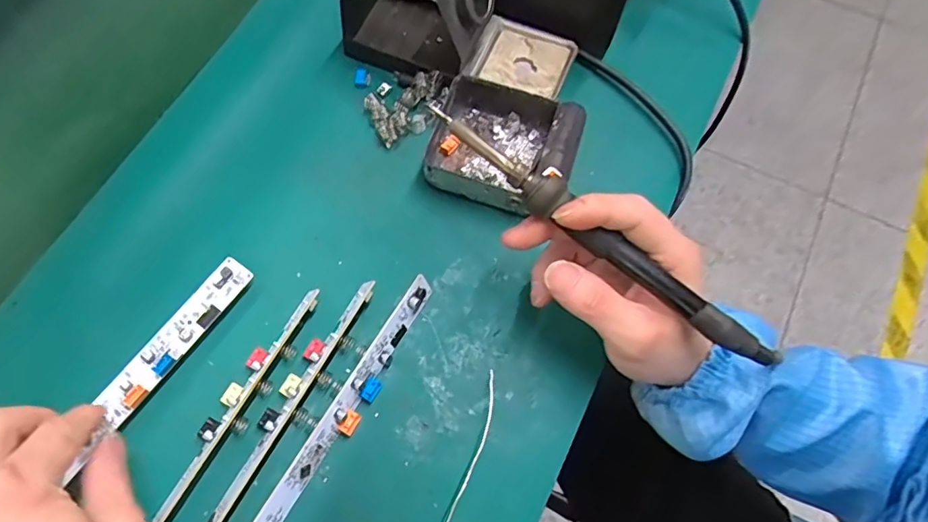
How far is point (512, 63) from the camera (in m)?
0.396
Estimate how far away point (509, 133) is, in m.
0.342
